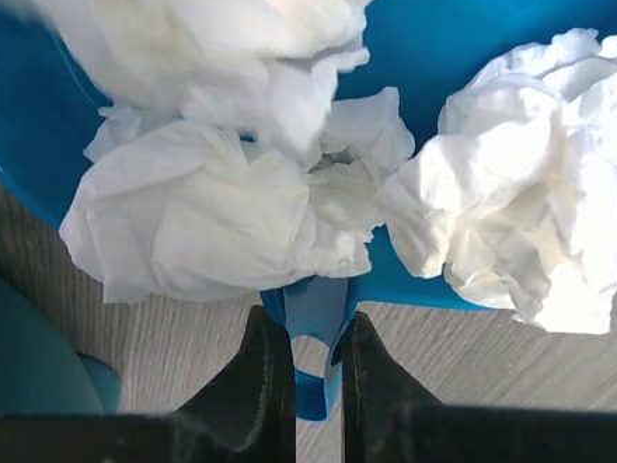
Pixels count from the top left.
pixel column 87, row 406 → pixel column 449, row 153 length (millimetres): 139
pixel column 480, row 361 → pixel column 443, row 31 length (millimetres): 141
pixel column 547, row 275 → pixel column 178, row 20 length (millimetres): 66
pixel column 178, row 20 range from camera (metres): 0.077
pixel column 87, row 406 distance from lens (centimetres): 16.8
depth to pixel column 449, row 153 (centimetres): 8.4
